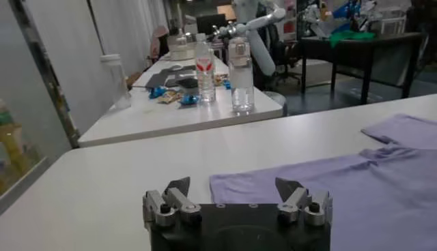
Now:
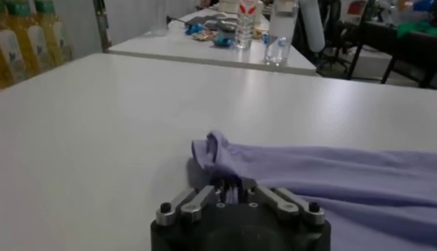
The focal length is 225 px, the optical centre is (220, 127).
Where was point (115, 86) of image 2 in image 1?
[101, 190]
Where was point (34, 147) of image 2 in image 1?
out of view
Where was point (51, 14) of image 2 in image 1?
[9, 124]
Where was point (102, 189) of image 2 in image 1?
out of view
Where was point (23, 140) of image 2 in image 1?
out of view
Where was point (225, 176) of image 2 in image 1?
out of view
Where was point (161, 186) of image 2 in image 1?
out of view
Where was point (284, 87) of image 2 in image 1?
[263, 141]
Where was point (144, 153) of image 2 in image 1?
out of view
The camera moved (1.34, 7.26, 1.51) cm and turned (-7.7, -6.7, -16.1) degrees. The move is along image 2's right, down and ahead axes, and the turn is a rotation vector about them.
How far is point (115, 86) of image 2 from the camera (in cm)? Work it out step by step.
Same point in image 1: (101, 190)
Lens distortion: small
Without the rotation = (101, 190) rotated by (7.7, 6.7, 16.1) degrees = (127, 127)
Disparity in y = 127 - 86 = 41 px
Pixels from centre = 127 - 127 = 0 px
Depth = (focal length * move down - pixels from centre * move ahead) / disparity = (225 * 7.26 - 0 * 1.51) / 41 = (1633.5 - 0) / 41 = 1633.5 / 41 = 39.8 cm
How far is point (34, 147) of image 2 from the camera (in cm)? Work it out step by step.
Same point in image 1: out of view, so can't triangulate
Depth ~ 25.3 cm
